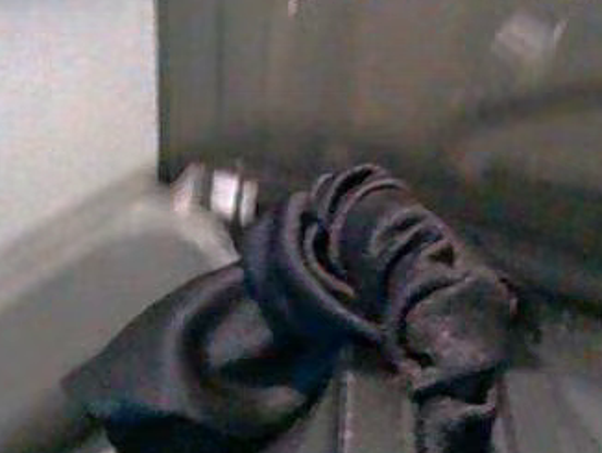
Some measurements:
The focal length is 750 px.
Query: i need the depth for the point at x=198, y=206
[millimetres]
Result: approx. 411 millimetres
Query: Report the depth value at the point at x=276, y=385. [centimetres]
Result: approx. 11.2 centimetres
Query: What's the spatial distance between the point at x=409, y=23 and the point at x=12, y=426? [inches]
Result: approx. 10.1 inches
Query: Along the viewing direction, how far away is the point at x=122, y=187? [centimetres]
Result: approx. 43.3 centimetres
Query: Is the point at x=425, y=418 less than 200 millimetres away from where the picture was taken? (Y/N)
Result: Y
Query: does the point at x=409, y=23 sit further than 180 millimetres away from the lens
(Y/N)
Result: Y
